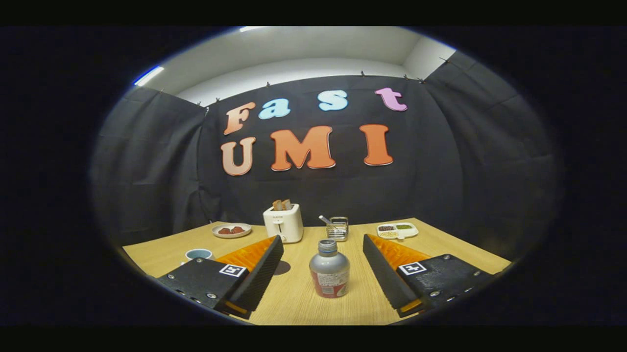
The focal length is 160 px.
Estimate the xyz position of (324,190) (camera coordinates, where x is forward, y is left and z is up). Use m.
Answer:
(0.980, -0.035, -0.056)

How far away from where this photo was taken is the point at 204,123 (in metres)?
0.97

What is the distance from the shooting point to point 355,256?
0.48 m

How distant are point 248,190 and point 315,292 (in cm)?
92.6

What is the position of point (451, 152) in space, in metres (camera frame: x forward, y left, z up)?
(0.803, -0.916, 0.239)

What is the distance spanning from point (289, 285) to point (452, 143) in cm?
126.6

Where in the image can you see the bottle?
[329,270]

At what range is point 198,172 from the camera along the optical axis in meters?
0.92

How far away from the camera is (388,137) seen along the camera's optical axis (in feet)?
2.95

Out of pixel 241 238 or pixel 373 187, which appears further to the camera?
pixel 373 187

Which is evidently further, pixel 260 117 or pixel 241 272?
pixel 260 117

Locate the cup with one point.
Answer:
(199, 253)

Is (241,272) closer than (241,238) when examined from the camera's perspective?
Yes

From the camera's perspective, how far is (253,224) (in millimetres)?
1057

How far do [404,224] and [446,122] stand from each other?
2.848 feet

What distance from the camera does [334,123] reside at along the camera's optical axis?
36.93 inches

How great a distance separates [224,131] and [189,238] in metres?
0.93

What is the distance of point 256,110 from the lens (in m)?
1.00

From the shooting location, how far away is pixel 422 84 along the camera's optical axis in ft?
2.60
